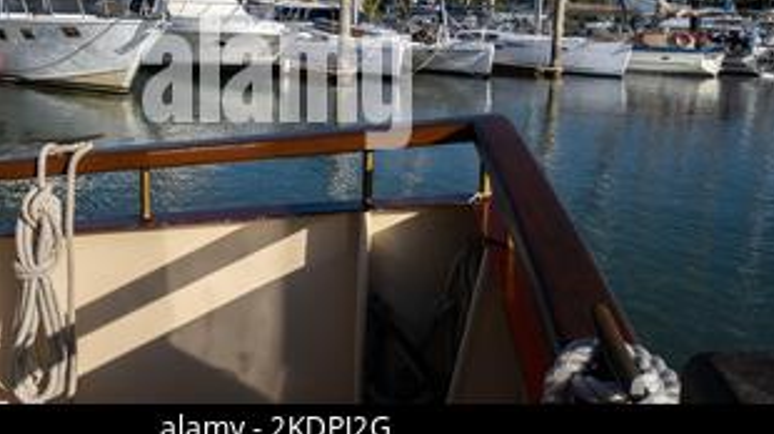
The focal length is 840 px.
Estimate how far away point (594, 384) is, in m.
1.436
